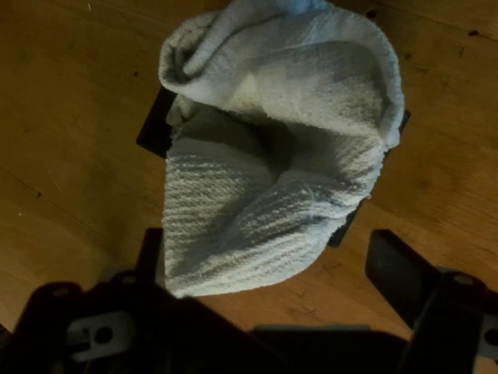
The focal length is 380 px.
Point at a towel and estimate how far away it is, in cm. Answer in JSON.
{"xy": [220, 202], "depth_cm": 20.6}
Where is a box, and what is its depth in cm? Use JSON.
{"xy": [155, 125], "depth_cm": 25.0}
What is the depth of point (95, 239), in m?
0.400
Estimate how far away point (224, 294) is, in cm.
35.2
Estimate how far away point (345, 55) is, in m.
0.166
